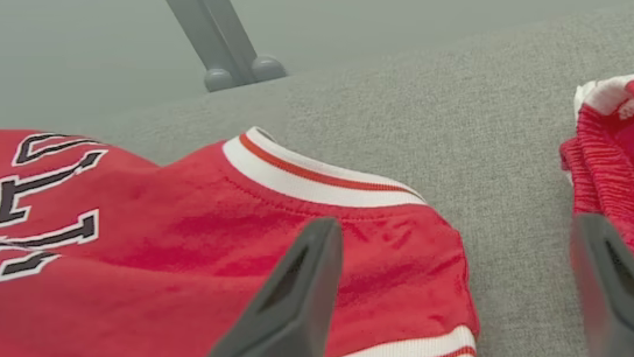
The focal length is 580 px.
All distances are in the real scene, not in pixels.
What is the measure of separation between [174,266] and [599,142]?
16.8 centimetres

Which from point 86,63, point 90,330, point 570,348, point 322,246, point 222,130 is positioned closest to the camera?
point 322,246

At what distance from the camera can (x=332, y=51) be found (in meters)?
0.768

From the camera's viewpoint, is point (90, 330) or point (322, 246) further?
point (90, 330)

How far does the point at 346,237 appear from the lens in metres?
0.219

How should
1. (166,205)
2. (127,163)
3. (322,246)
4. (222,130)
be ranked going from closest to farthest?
(322,246) < (166,205) < (127,163) < (222,130)

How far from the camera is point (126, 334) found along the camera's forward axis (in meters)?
0.219

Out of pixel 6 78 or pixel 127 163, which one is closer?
pixel 127 163

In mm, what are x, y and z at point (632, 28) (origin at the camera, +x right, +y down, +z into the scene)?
(195, -95, 331)

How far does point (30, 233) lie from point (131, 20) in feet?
1.875

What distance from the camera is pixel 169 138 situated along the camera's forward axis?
405 millimetres

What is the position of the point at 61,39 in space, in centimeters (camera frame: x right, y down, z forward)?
(-32.3, -17.9, 81.5)

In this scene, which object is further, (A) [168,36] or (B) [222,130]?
(A) [168,36]

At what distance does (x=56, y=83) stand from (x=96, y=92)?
5.1 centimetres

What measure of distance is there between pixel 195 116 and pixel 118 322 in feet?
0.746

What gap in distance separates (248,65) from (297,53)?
0.230 feet

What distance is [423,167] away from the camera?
28.4 cm

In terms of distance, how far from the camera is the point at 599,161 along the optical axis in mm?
192

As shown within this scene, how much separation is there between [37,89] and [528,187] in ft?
2.585

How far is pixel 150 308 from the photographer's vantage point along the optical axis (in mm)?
219

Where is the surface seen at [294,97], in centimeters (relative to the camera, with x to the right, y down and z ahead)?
(-1.4, -5.5, 40.3)

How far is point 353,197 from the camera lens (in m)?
0.227

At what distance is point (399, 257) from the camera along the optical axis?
0.206m
